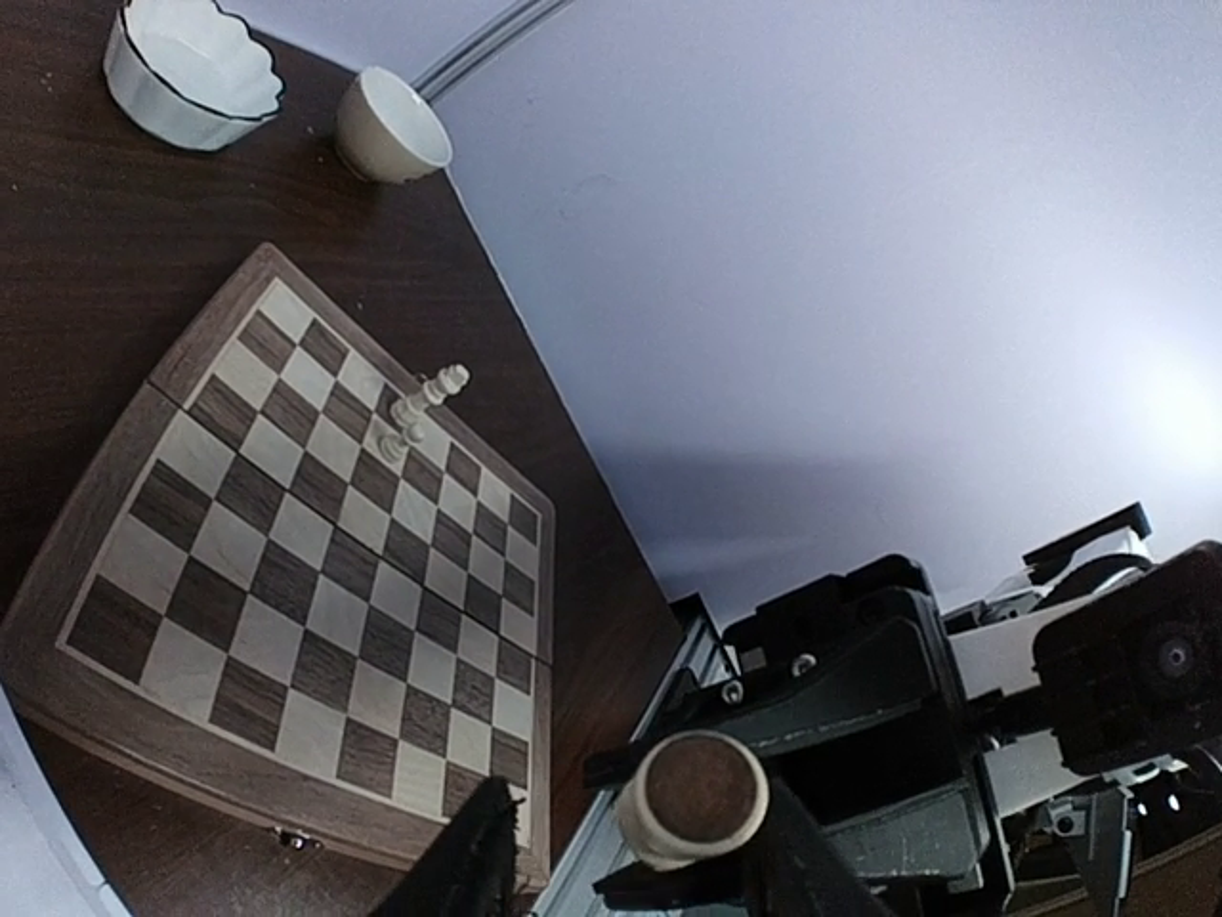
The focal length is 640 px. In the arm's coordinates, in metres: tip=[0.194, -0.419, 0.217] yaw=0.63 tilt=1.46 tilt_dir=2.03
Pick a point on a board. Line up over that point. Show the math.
Board: at (291, 621)
Going straight down, the gripper lands at: (167, 872)
Error right in the picture: about -0.002 m
Error up in the picture: about 0.116 m
Picture right, in the arm's axes = (cos(yaw), sin(yaw)) = (cos(0.63), sin(0.63)) = (0.808, 0.589)
Picture up, in the arm's axes = (-sin(yaw), cos(yaw)) = (-0.589, 0.808)
Move = error right * picture right + error up * picture up = -0.002 * (0.808, 0.589) + 0.116 * (-0.589, 0.808) = (-0.070, 0.093) m
New position = tip + move = (0.194, -0.419) + (-0.070, 0.093) = (0.124, -0.326) m
Length of the move = sqrt((-0.070)^2 + 0.093^2) = 0.116 m
Already lined up (within 0.02 m)? 0.116 >= 0.02, so no
